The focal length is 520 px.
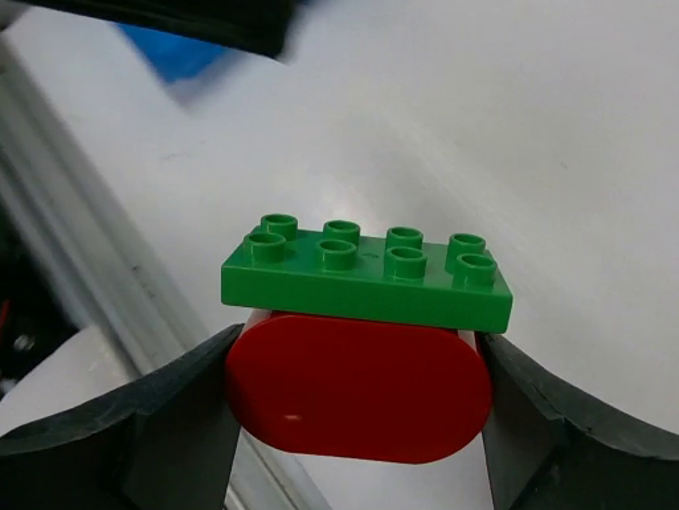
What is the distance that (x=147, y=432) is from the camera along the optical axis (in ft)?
0.28

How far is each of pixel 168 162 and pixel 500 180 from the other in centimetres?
27.8

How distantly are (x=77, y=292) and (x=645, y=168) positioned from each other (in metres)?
0.45

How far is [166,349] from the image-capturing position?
1.340ft

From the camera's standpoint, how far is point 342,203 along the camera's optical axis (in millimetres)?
402

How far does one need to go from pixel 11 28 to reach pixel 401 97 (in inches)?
16.87

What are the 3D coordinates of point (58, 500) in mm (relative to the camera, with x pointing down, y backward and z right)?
(29, -62, -33)

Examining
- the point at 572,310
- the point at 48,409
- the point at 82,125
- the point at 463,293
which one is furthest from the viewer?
the point at 82,125

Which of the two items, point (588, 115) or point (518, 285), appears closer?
point (518, 285)

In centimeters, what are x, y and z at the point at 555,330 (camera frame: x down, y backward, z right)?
(5.0, -33.2, 14.3)

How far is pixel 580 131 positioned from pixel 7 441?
0.39m

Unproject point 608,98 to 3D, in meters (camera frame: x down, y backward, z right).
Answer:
(-0.116, -0.370, 0.198)

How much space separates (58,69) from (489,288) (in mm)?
549

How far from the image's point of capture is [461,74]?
40.8 cm

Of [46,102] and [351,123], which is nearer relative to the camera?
[351,123]

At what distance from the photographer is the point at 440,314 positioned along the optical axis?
0.11 meters

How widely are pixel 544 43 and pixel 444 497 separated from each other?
342 mm

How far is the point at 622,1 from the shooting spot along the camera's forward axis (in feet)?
1.28

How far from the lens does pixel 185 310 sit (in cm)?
41.2

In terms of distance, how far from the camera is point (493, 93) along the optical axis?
1.298 feet

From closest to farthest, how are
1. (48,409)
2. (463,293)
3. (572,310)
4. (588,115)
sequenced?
(463,293) → (572,310) → (588,115) → (48,409)

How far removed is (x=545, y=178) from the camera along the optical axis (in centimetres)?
36.5

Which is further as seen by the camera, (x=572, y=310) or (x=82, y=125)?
(x=82, y=125)
